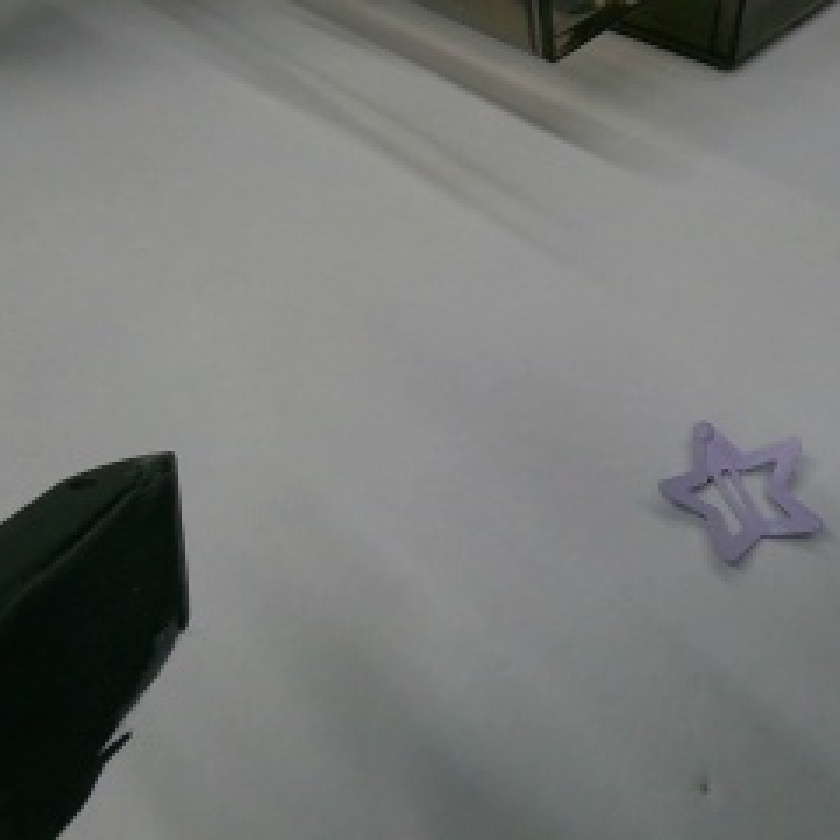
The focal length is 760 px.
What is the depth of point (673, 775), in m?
0.115
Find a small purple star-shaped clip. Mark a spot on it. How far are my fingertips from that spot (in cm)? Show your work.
Where the fingertips would meet: at (538, 464), depth ≈ 11.2 cm
Small purple star-shaped clip: at (719, 463), depth ≈ 14.7 cm
Ahead = object depth − fingertip depth = 14.7 − 11.2 = 3.5 cm
Right of the fingertips ≈ 3.8 cm
Down from the fingertips ≈ 0.2 cm
Straight-line distance = √(ahead² + right² + down²) = √(3.5² + 3.8² + 0.2²) = 5.2 cm
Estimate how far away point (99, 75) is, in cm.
27.5
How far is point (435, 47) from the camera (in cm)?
26.0
